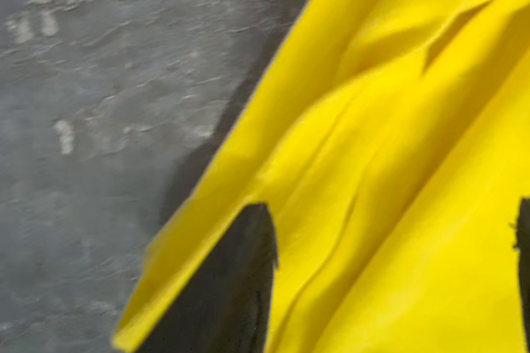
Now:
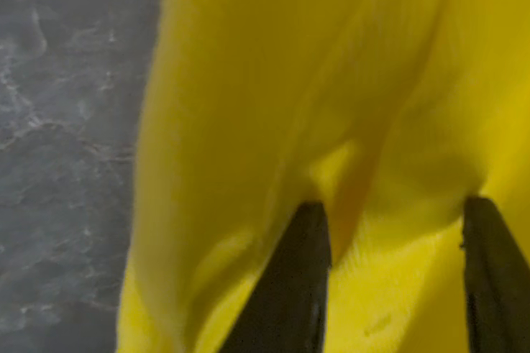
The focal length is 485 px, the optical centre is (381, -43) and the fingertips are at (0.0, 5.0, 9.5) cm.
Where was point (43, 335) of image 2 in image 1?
[134, 158]
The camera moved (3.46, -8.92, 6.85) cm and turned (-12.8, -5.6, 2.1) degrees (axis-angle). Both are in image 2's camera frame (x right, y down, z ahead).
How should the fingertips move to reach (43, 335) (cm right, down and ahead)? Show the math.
Same point in image 1: (134, 158)
Lens distortion: small
Without the rotation = (134, 158) rotated by (12.8, 5.6, -2.1) degrees = (209, 42)
Disparity in y = 42 - 335 = -293 px
Pixels from centre = 42 - (-43) = 85 px
Depth = (focal length × move down - pixels from centre × move ahead) / disparity = (485 × (-8.92) - 85 × 6.85) / (-293) = (-4326.2 - 582.25) / (-293) = -4908.45 / (-293) = 16.8 cm
Right of the camera ≈ -11.8 cm
Down from the camera ≈ 12.3 cm
From the fingertips = (right, down, depth) - fingertips = (-11.8, 12.3, 16.8) - (0.0, 5.0, 9.5) = (-11.8, 7.3, 7.3) cm
Would the fingertips close on that exact spot? no
